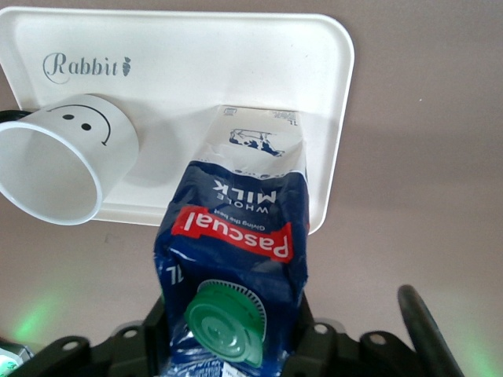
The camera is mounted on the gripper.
The distance between the lens and the tray is 26.2 cm.
In reality, the green cap at (x=224, y=320) is 3.1 cm wide.
